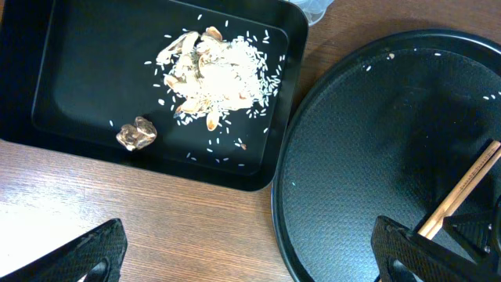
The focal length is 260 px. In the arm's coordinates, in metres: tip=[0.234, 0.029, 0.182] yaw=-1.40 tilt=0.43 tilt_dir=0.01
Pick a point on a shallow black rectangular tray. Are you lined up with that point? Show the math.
Shallow black rectangular tray: pixel (79, 44)
Spot straight below the gripper: (237, 166)
Offset right in the picture ≈ -0.167 m
Offset up in the picture ≈ 0.128 m
Picture right, in the arm's axes = (cos(yaw), sin(yaw)) = (cos(-1.40), sin(-1.40)) = (0.170, -0.985)
Picture up, in the arm's axes = (-sin(yaw), cos(yaw)) = (0.985, 0.170)
Move = offset right * picture right + offset up * picture up = -0.167 * (0.170, -0.985) + 0.128 * (0.985, 0.170) = (0.098, 0.186) m
Target = tip + move = (0.234, 0.029) + (0.098, 0.186) = (0.332, 0.215) m
Length of the move = sqrt(0.098^2 + 0.186^2) = 0.210 m
Lined up (within 0.02 m)? 0.210 >= 0.02, so no
